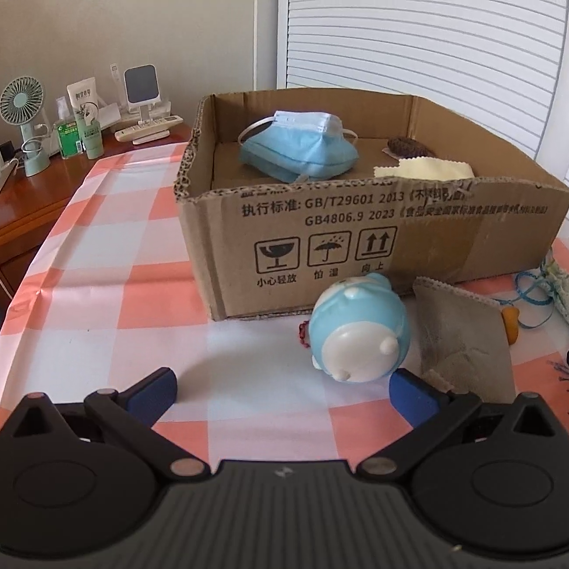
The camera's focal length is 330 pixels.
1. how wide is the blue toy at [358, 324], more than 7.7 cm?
no
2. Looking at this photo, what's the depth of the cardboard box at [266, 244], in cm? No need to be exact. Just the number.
14
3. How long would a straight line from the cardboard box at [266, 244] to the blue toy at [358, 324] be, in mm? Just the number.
51
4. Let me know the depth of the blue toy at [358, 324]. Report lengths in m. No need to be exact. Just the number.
0.12
